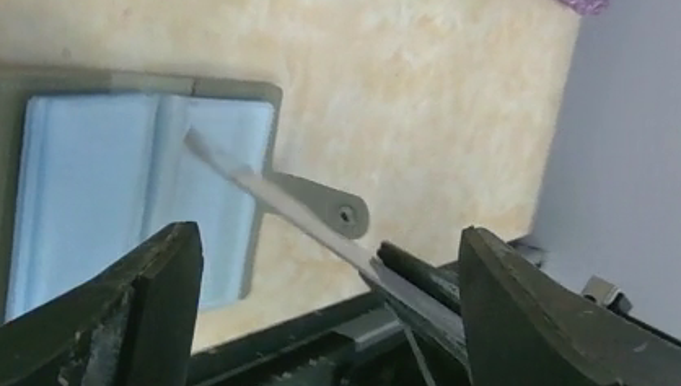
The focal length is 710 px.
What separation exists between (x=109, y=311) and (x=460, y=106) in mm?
433

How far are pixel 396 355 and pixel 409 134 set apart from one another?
16.1cm

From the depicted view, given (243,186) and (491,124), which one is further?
(491,124)

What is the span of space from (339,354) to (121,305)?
367 mm

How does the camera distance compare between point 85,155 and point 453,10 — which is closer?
point 85,155

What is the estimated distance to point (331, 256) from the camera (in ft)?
1.352

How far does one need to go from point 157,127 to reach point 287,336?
183 millimetres

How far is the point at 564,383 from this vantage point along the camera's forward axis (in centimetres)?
8.2

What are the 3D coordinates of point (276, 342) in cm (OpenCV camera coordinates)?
(-3.6, 8.3, 39.7)

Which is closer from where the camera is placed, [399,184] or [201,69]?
[201,69]

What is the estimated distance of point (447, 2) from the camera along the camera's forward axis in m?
0.444

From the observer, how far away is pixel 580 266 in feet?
2.479

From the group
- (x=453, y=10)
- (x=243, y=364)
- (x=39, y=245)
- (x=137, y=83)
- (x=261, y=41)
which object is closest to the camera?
(x=39, y=245)

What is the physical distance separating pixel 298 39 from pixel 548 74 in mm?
380

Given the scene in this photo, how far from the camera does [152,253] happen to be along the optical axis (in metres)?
0.123

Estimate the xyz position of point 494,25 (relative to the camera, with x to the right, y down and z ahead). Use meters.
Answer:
(0.113, -0.124, 0.516)

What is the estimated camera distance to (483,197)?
591 mm

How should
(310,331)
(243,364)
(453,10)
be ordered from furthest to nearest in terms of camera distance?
1. (453,10)
2. (310,331)
3. (243,364)

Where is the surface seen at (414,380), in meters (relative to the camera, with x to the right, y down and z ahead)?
(0.053, 0.134, 0.514)

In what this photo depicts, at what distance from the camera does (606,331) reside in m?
0.093

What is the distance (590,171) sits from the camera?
73.7cm

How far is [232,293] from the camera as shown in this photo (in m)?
0.326

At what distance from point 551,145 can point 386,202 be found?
0.366 metres
